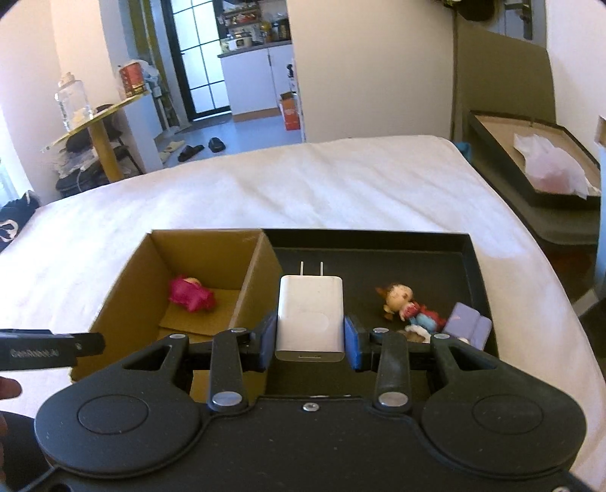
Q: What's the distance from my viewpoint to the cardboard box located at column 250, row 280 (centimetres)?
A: 23.2 cm
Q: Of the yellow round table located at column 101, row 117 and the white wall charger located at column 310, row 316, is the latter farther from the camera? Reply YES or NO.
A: NO
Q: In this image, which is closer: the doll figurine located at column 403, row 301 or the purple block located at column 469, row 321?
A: the purple block
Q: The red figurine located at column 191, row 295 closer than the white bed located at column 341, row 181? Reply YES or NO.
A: YES
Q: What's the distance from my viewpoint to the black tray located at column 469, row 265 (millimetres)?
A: 316 mm
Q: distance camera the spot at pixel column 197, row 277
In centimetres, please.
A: 33.9 cm
